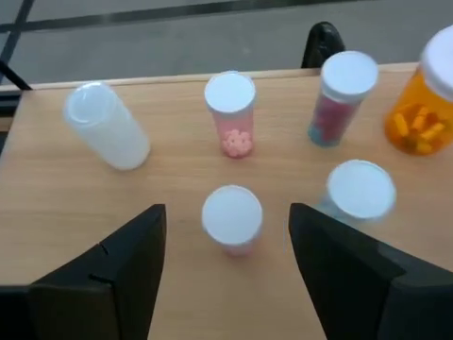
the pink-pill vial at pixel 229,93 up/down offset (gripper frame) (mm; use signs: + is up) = +36
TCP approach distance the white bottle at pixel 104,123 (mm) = 73
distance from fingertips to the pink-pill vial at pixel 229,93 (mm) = 75
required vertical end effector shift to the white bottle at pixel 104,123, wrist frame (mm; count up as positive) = +19
